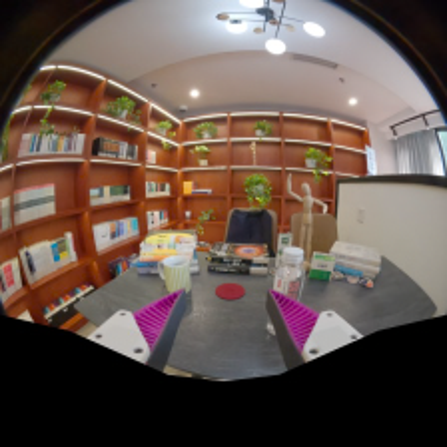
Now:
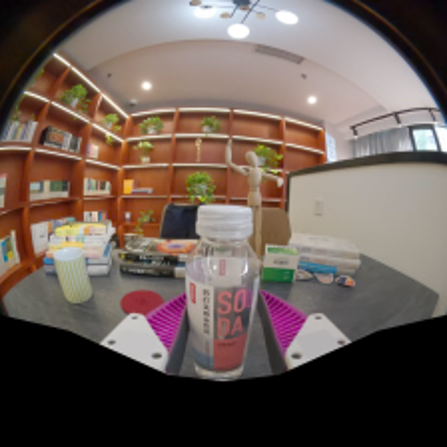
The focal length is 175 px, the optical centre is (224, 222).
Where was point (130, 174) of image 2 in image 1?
[189, 176]
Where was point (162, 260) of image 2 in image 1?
[240, 261]
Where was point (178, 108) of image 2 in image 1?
[230, 113]
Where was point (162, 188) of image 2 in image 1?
[221, 189]
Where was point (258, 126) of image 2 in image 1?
[307, 128]
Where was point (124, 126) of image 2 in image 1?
[178, 131]
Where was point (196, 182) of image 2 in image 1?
[254, 184]
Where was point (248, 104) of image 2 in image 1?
[295, 107]
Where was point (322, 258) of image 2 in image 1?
[352, 264]
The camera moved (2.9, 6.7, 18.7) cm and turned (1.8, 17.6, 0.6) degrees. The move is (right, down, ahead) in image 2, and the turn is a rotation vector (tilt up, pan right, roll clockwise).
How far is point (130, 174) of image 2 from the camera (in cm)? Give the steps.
In image 1: (189, 176)
Lens distortion: too large to triangulate
Depth ≈ 234.4 cm
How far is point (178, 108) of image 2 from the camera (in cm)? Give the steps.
In image 1: (230, 113)
Lens distortion: too large to triangulate
Depth ≈ 204.9 cm
